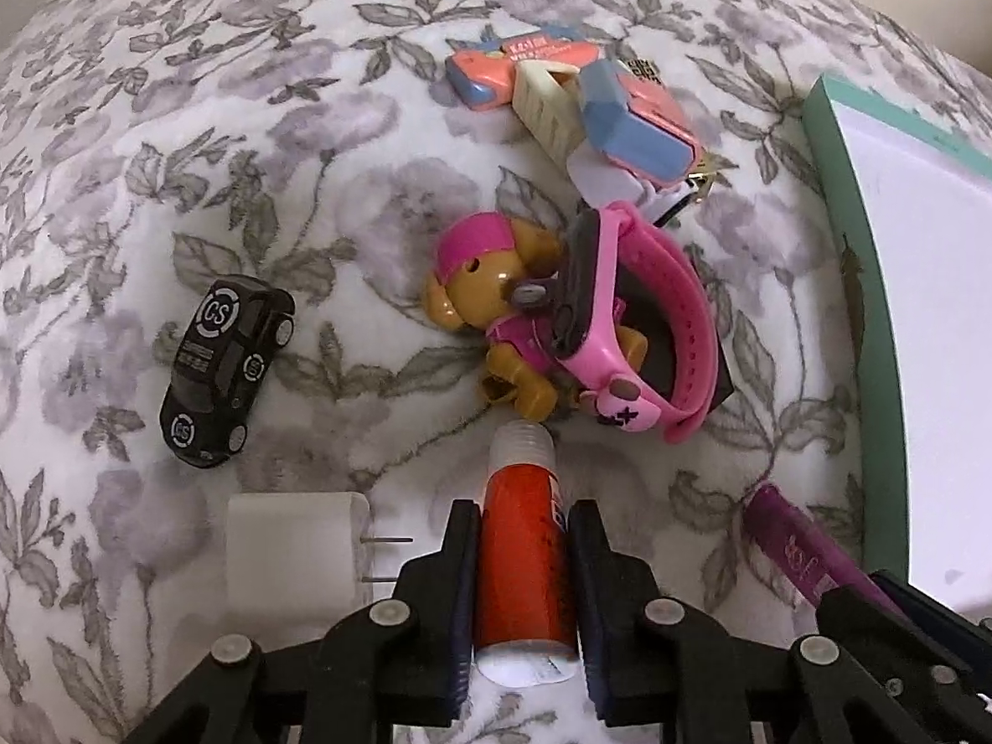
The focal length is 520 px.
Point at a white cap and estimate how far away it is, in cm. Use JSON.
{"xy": [524, 448], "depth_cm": 13.4}
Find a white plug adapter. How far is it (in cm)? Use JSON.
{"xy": [296, 552], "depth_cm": 13.5}
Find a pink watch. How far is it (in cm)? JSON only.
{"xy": [630, 328], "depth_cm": 14.2}
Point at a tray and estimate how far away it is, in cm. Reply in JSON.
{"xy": [863, 328], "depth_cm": 18.3}
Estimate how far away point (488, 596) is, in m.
0.097
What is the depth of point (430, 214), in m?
0.201
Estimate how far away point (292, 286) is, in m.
0.189
